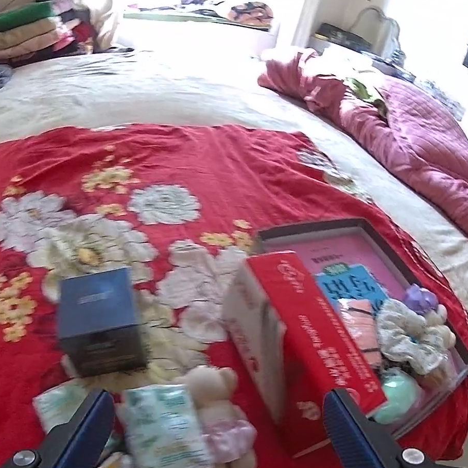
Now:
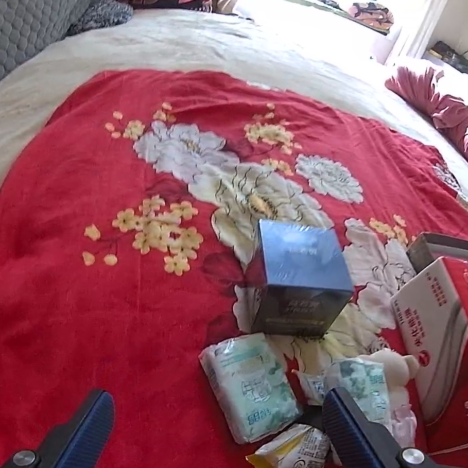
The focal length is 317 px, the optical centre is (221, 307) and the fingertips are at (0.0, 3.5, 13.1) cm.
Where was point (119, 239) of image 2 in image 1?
out of view
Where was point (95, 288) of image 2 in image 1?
out of view
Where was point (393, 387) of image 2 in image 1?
[206, 403]
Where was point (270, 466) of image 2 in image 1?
out of view
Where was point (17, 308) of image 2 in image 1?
out of view
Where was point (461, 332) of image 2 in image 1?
[274, 332]
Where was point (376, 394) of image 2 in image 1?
[173, 416]
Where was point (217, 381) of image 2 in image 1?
[43, 425]
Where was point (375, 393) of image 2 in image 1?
[171, 416]
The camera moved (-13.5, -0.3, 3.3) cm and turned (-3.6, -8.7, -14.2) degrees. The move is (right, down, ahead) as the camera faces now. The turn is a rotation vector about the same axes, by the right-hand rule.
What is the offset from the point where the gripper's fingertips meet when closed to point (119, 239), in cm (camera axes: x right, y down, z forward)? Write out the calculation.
Same point in image 1: out of view, so can't triangulate
Depth by eye ≈ 28.7 cm
Right of the camera ≈ -9.7 cm
Down from the camera ≈ -6.5 cm
From the fingertips = (right, down, depth) − fingertips = (-9.7, -6.5, 28.7) − (0.0, 3.5, 13.1) = (-9.7, -10.0, 15.6) cm
If I closed now, would that point be between the fingertips? no
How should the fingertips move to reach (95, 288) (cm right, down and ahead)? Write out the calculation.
Same point in image 1: out of view, so can't triangulate
Depth by eye ≈ 25.4 cm
Right of the camera ≈ -10.7 cm
Down from the camera ≈ -1.6 cm
From the fingertips = (right, down, depth) − fingertips = (-10.7, -1.6, 25.4) − (0.0, 3.5, 13.1) = (-10.7, -5.1, 12.3) cm
If I closed now, would that point be between the fingertips? no
